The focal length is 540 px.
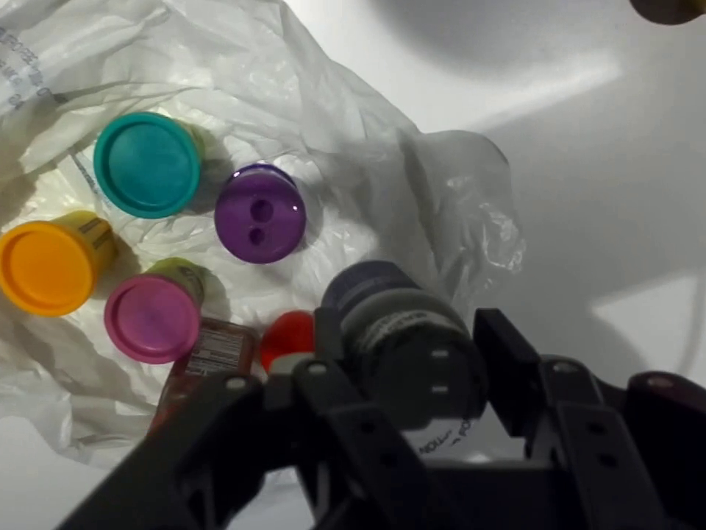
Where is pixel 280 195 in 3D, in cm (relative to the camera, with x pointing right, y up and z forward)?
(-3.5, 3.4, 25.8)

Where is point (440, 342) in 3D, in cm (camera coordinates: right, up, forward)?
(2.4, -2.2, 15.3)

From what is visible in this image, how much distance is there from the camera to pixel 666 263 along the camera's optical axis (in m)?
0.354

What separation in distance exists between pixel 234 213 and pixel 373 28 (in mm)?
127

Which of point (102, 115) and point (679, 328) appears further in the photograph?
point (679, 328)

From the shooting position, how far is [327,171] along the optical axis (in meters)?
0.280

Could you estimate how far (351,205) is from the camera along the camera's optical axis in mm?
299

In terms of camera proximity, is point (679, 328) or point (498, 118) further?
point (679, 328)

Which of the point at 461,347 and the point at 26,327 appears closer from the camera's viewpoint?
the point at 461,347

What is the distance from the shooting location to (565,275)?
13.85 inches

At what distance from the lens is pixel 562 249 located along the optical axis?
345mm

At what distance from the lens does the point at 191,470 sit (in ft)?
0.294

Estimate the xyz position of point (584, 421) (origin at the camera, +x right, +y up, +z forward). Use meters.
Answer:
(0.042, -0.029, 0.102)

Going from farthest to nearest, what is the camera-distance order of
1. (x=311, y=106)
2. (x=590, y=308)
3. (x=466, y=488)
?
(x=590, y=308) > (x=311, y=106) > (x=466, y=488)

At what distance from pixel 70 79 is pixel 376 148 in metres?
0.150

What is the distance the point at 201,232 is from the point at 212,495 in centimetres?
23.2

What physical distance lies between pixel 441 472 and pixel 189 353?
22.1cm

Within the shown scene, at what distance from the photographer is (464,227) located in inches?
11.21

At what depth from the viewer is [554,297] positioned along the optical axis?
1.170 ft

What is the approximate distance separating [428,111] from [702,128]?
15.7 cm

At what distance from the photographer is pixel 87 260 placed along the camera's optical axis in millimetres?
264

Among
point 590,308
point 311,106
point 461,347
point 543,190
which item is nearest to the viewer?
point 461,347

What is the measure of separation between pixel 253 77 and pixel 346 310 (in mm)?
144
